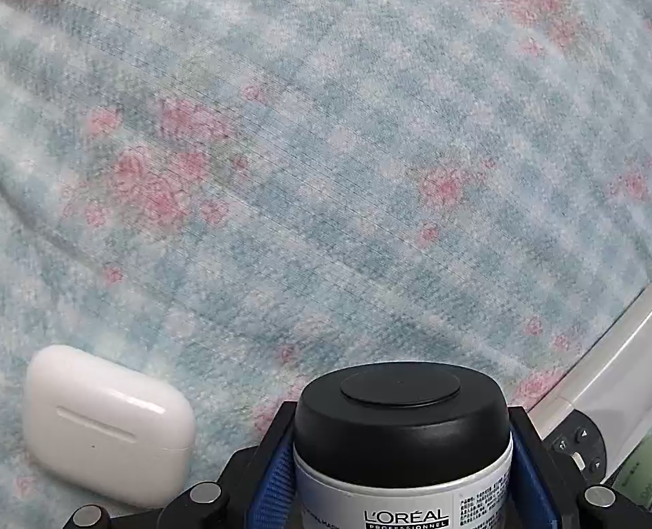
Tell me the distance from the viewpoint to pixel (x=484, y=73).
A) 74 mm
B) 248 mm
C) 135 mm
=> C
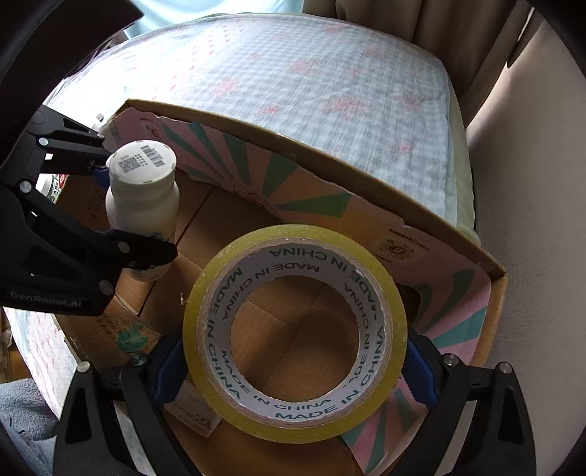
Tell me the distance from the viewpoint to pixel (x=284, y=152).
A) 106 mm
B) 208 mm
=> A
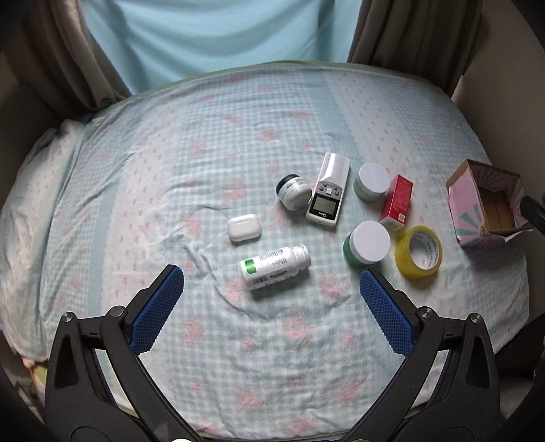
Tell me the distance from the viewpoint to pixel (x=125, y=109).
A) 1023 mm
B) 578 mm
C) 1812 mm
D) 326 mm
=> B
